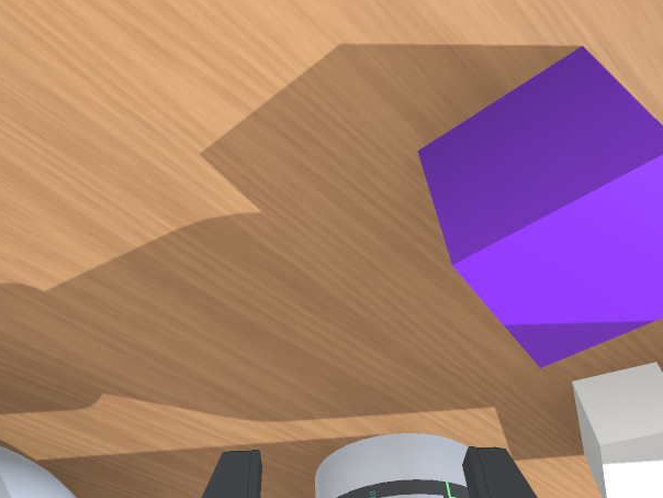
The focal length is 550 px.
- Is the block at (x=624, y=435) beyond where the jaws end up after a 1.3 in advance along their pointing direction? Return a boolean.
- false
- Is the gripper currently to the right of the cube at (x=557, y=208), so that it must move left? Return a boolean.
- false
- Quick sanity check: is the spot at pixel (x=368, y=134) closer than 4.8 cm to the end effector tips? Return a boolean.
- false
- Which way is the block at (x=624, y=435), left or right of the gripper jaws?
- right
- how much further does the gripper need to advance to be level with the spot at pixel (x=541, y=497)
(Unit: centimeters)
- 3.5 cm
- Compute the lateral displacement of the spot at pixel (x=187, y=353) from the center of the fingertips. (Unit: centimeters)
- left: 4.3 cm
